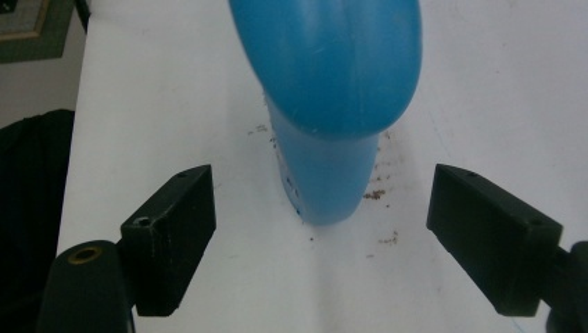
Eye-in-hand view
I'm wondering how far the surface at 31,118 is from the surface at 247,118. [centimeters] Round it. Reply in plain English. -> The surface at 247,118 and the surface at 31,118 sit about 34 centimeters from each other.
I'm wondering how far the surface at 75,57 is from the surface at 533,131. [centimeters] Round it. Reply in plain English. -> The surface at 533,131 and the surface at 75,57 sit about 146 centimeters from each other.
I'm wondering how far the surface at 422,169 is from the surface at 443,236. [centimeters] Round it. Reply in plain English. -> The surface at 443,236 and the surface at 422,169 sit about 14 centimeters from each other.
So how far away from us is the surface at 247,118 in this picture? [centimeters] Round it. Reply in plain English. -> The range from the camera to the surface at 247,118 is 25 centimeters.
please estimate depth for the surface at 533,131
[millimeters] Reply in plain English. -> In camera coordinates, the surface at 533,131 has a depth of 232 millimeters.
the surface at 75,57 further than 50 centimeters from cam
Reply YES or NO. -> YES
